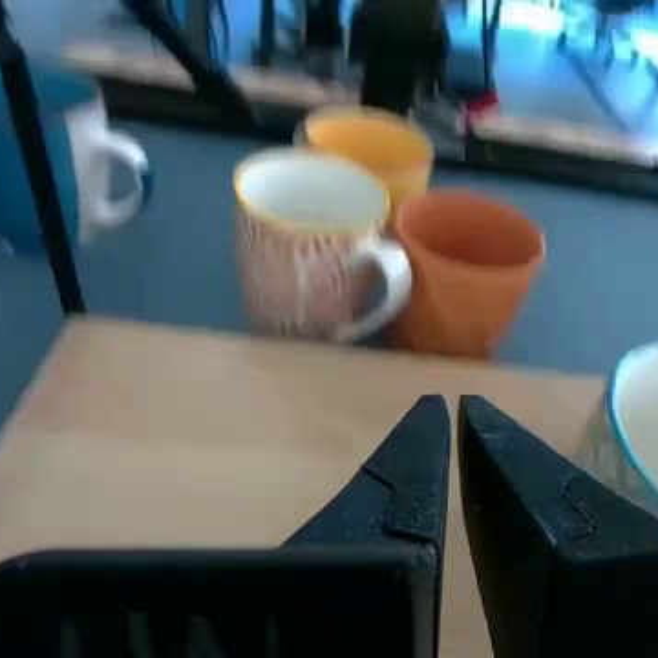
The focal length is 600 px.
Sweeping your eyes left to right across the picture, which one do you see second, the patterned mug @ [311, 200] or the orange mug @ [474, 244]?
the orange mug
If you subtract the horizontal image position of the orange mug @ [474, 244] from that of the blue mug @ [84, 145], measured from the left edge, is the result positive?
no
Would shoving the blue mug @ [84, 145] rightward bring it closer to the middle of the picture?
yes
